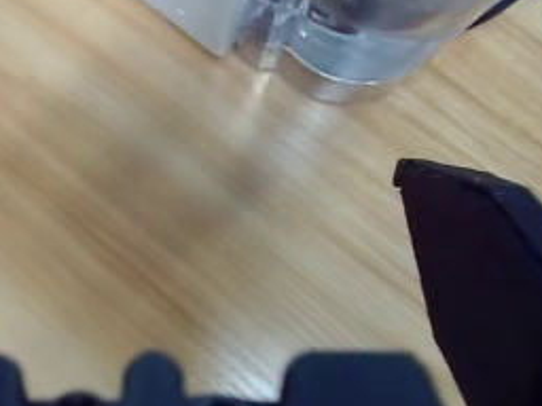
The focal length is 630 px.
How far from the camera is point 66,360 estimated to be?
250 mm

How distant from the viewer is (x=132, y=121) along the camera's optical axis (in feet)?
0.880

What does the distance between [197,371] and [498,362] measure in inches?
6.84

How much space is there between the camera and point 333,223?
0.274 metres

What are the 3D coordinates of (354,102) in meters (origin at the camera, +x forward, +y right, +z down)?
(0.280, 0.035, -0.043)

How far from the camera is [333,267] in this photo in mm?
271

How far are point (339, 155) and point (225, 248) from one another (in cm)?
6.3

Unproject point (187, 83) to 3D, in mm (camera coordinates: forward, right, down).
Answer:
(274, -36, -52)

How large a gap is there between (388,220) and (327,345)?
5.8 cm

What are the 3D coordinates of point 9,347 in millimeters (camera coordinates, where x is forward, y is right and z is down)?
(247, -108, 61)

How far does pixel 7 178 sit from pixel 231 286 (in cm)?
10.7

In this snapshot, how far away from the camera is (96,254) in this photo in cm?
25.8

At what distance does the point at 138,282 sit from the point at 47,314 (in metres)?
0.041

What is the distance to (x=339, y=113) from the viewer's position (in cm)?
28.1

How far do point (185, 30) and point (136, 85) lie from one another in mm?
32

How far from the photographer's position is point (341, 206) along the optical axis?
0.903 ft

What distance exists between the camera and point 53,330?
251 millimetres

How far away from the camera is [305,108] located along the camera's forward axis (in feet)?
0.916
